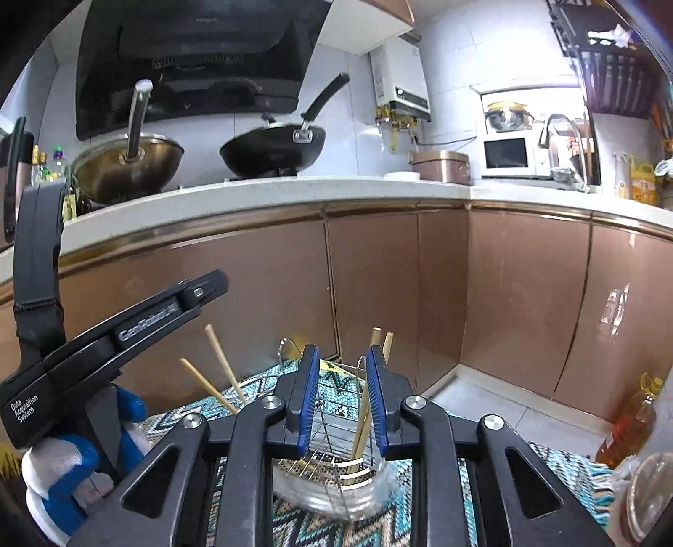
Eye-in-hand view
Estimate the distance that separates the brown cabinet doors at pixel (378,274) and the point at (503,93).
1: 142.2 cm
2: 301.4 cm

1

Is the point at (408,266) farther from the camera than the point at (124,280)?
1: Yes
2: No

1

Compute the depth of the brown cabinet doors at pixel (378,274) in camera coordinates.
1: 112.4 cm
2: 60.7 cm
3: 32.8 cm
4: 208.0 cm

2

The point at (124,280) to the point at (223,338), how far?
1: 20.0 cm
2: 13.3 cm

1

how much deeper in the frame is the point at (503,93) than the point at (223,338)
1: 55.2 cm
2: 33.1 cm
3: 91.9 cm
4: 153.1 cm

1

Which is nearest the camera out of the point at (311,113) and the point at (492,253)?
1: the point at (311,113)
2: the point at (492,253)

1

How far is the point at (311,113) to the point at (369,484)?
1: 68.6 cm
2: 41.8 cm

1

